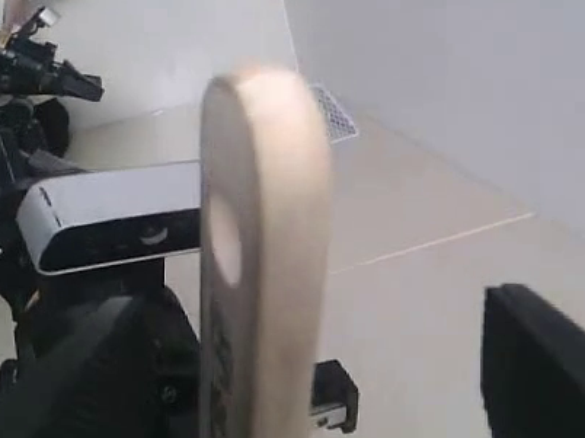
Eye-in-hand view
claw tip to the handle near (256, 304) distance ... 0.04 m.
